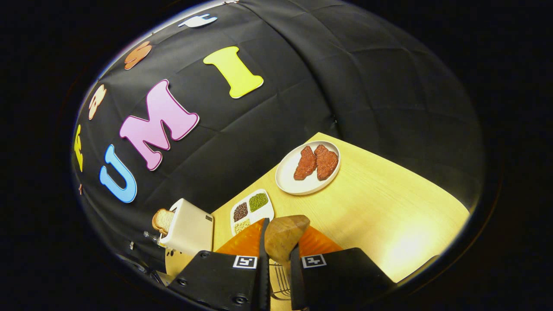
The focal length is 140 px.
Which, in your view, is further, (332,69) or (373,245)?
(332,69)

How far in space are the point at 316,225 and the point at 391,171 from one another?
0.209 metres

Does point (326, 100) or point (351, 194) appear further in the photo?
point (326, 100)

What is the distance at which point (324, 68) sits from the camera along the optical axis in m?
0.552

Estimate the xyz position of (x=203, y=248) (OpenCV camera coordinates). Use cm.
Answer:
(-23.5, 31.9, 29.8)

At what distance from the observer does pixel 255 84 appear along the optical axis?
525 millimetres

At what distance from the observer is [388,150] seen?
2.091ft

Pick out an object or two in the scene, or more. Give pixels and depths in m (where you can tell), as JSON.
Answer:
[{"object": "wooden spoon", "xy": [283, 236], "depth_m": 0.084}, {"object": "chopstick holder", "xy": [281, 280]}, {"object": "plate", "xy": [287, 179], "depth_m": 0.403}, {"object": "divided dish", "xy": [252, 209], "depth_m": 0.375}, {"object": "toaster", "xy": [188, 230], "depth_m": 0.305}]

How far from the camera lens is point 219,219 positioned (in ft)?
1.464

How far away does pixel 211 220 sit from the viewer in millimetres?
431

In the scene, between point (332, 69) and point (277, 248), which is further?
point (332, 69)

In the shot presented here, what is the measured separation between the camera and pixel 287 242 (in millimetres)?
82

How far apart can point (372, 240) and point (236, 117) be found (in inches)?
24.30

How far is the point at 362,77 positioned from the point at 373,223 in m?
0.695

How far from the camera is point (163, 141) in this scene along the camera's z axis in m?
0.423

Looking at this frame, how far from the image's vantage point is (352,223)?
206 mm

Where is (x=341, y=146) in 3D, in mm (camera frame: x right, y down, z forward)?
(195, -42, 392)

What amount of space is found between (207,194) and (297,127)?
0.570 m
